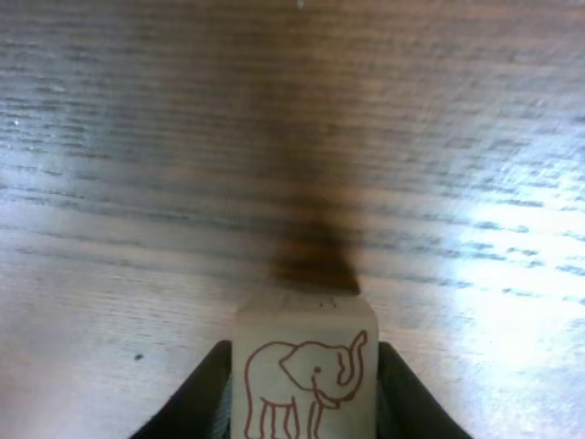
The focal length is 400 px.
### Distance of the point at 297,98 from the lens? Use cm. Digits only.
8.0

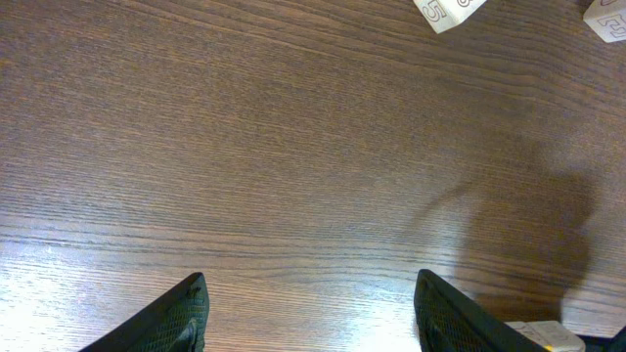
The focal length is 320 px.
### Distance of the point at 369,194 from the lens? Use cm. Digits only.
23.9

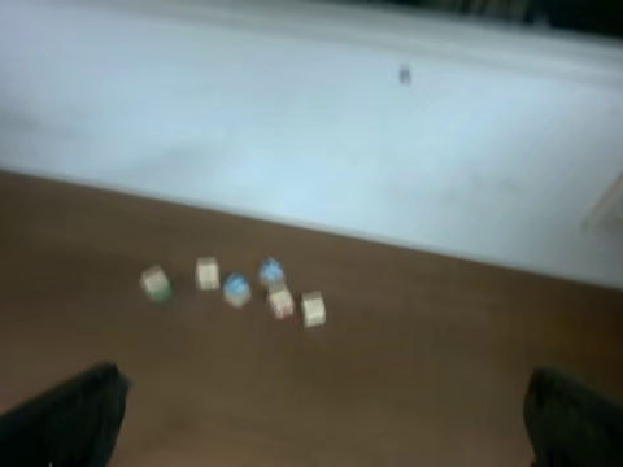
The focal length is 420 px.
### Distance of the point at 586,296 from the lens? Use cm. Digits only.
75.3

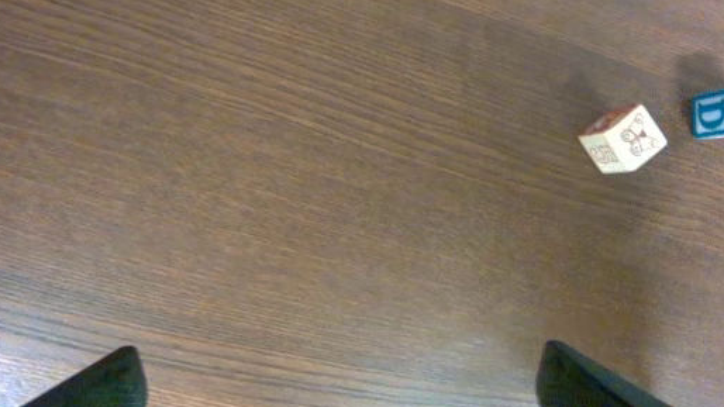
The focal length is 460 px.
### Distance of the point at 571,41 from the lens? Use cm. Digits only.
30.9

